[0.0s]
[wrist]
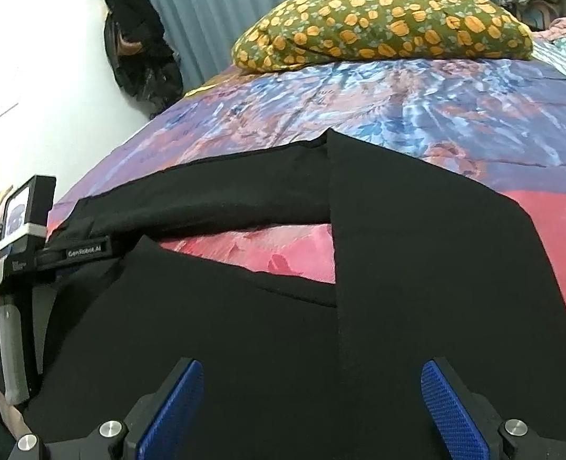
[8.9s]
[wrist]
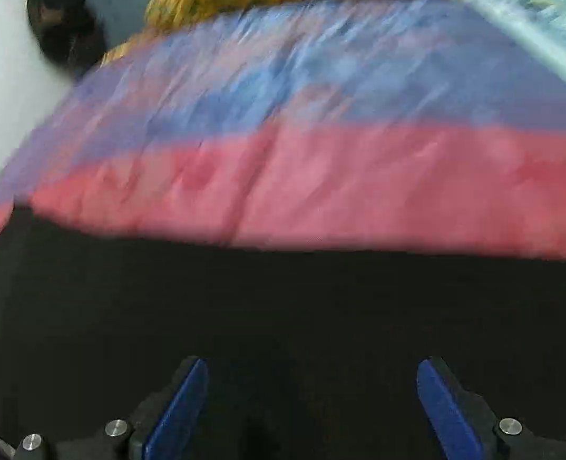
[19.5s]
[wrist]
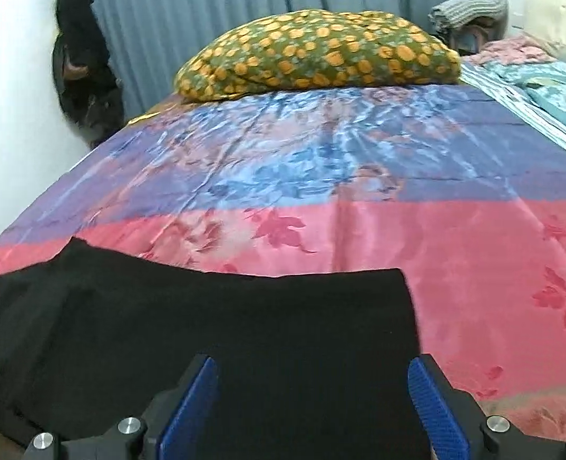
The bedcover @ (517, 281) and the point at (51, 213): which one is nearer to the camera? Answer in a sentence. Of the bedcover @ (517, 281) and the point at (51, 213), the camera is closer to the bedcover @ (517, 281).
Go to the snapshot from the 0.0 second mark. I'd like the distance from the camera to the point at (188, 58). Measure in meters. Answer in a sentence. The distance between the lens and the point at (188, 58) is 2.547 m.
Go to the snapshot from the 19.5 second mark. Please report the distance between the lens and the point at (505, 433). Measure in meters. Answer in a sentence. The point at (505, 433) appears at a camera distance of 0.054 m.
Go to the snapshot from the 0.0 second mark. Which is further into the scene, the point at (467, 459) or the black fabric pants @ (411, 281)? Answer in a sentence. Between the point at (467, 459) and the black fabric pants @ (411, 281), the object deeper in the scene is the black fabric pants @ (411, 281).
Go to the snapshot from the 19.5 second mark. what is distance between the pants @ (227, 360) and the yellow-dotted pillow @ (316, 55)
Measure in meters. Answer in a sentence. Taking depth into account, the pants @ (227, 360) and the yellow-dotted pillow @ (316, 55) are 0.964 m apart.
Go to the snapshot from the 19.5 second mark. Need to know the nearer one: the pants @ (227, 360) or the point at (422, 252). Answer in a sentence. Between the pants @ (227, 360) and the point at (422, 252), the one that comes first in depth is the pants @ (227, 360).
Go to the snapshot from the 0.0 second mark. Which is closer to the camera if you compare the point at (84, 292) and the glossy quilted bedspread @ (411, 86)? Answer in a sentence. Of the point at (84, 292) and the glossy quilted bedspread @ (411, 86), the shallower in depth is the point at (84, 292).
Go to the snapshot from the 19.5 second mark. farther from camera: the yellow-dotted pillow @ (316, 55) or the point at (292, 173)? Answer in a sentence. Between the yellow-dotted pillow @ (316, 55) and the point at (292, 173), the more distant from the lens is the yellow-dotted pillow @ (316, 55).
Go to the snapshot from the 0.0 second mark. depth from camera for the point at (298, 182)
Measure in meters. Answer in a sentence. The point at (298, 182) appears at a camera distance of 0.346 m.
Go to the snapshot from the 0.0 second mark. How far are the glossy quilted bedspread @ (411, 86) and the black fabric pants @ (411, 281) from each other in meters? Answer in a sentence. Measured point to point, the glossy quilted bedspread @ (411, 86) and the black fabric pants @ (411, 281) are 0.578 m apart.
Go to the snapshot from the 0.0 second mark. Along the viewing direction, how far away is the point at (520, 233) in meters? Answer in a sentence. Relative to the camera, the point at (520, 233) sits at a depth of 0.183 m.
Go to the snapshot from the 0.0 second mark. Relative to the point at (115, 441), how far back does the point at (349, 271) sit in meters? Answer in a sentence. The range offset of the point at (349, 271) beyond the point at (115, 441) is 0.145 m.
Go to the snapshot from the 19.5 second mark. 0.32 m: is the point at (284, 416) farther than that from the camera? no
